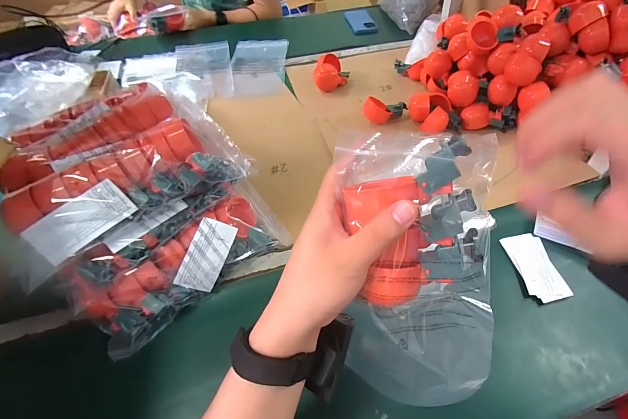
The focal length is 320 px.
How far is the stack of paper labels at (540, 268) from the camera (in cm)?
49.9
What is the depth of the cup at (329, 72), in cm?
83.7
